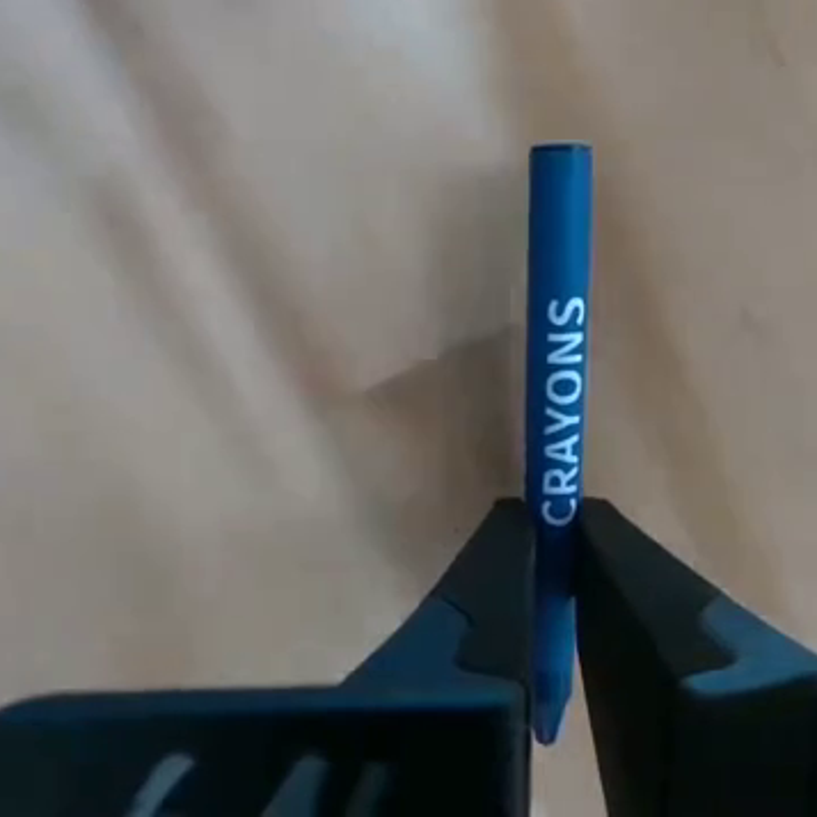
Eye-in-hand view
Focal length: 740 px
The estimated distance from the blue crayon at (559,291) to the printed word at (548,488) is 2.6cm.
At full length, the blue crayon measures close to 8.3cm.
